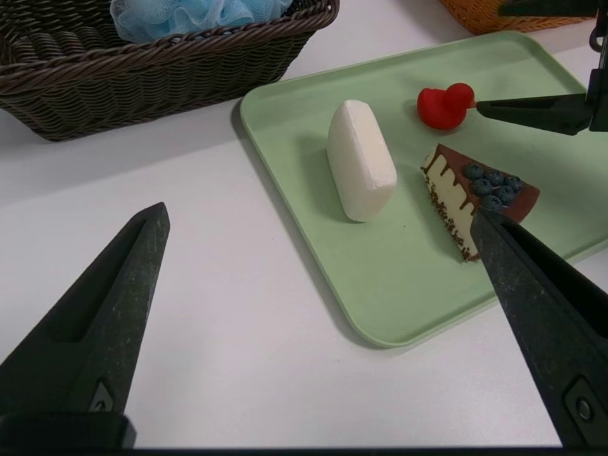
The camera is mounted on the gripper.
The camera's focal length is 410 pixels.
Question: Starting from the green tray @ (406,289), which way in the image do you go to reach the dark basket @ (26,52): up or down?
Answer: up

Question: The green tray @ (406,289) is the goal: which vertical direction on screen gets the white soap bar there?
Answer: down

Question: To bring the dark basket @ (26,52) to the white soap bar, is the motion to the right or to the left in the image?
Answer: right

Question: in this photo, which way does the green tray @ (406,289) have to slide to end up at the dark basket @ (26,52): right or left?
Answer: left

